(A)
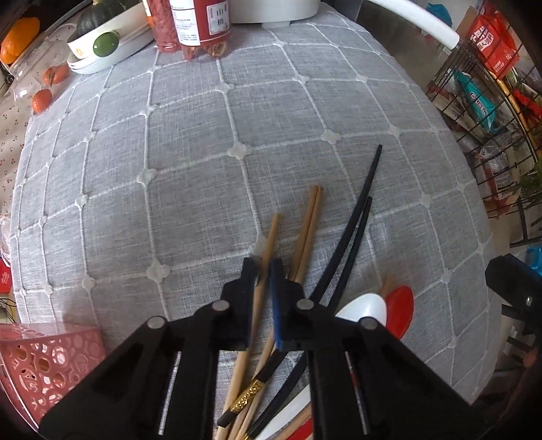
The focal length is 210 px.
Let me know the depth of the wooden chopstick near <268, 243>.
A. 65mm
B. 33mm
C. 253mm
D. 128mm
D
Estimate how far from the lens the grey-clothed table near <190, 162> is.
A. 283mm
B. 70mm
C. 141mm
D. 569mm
C
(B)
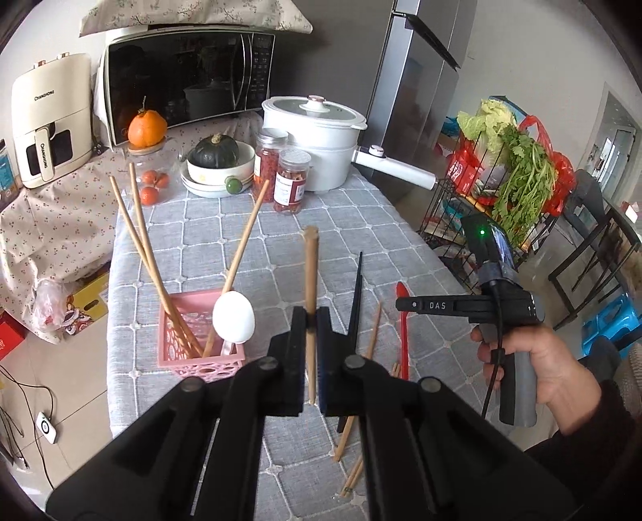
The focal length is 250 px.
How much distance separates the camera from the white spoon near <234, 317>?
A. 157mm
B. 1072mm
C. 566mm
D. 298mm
A
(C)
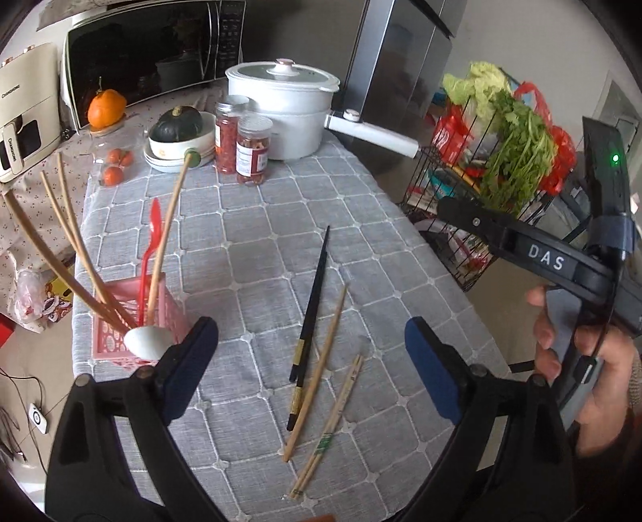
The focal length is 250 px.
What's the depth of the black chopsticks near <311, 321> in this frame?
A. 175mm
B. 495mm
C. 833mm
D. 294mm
D
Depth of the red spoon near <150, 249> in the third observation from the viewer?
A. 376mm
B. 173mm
B
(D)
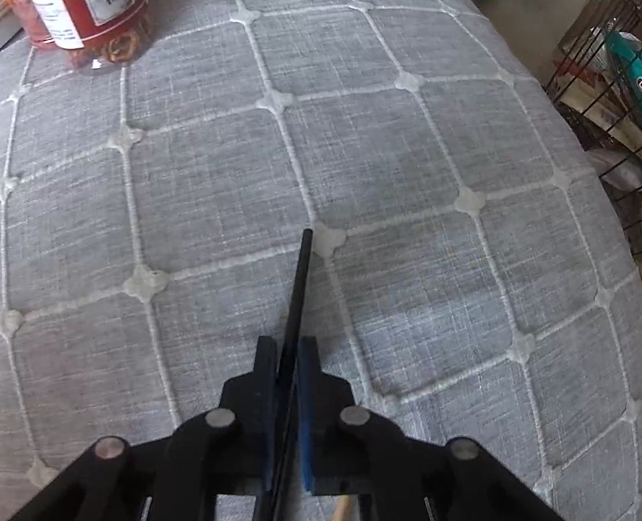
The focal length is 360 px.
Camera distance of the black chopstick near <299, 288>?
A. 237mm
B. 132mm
B
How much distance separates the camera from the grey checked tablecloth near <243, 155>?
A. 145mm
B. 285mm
A
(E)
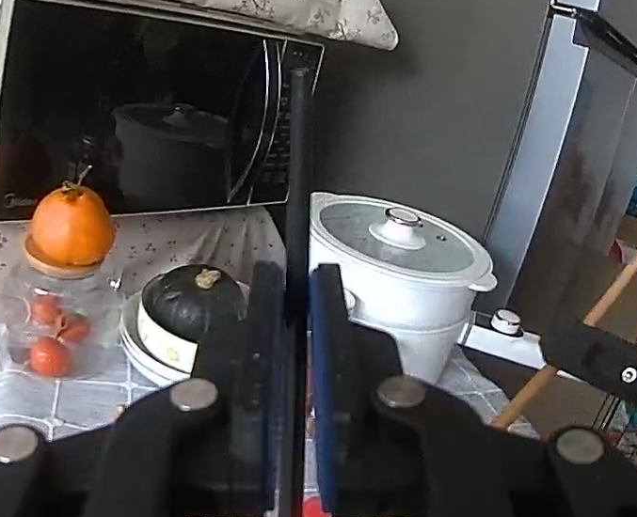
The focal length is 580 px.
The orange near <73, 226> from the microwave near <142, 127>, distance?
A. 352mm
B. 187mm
B
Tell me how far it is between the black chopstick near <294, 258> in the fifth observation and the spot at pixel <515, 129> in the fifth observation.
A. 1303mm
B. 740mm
B
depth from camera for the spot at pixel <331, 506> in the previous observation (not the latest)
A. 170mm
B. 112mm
B
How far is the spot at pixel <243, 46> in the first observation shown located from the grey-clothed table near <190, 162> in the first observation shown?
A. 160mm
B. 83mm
A
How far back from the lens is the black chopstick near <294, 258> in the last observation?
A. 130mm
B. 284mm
A
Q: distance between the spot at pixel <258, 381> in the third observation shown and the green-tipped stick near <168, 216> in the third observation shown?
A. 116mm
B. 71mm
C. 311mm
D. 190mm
D
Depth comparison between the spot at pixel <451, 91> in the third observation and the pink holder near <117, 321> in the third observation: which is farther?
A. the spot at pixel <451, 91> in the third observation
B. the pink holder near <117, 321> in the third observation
A
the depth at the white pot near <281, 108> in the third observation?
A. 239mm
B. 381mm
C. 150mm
B
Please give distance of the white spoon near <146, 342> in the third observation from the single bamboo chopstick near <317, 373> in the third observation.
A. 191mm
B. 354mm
A
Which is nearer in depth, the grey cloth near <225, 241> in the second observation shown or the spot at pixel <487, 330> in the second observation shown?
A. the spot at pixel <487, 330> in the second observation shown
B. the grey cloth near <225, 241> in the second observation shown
A
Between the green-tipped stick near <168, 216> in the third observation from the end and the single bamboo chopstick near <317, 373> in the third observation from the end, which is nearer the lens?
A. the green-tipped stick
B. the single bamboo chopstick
A
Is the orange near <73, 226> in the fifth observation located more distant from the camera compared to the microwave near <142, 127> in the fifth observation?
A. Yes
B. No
B
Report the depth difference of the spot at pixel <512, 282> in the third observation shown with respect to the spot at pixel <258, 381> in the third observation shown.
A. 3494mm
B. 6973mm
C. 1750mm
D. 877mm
D
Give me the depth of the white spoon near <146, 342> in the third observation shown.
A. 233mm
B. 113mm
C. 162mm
B
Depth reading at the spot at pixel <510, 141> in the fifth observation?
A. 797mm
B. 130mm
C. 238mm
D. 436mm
A
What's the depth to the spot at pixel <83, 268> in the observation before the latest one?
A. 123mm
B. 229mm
A
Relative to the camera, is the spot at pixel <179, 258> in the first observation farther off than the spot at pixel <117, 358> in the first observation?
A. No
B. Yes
B
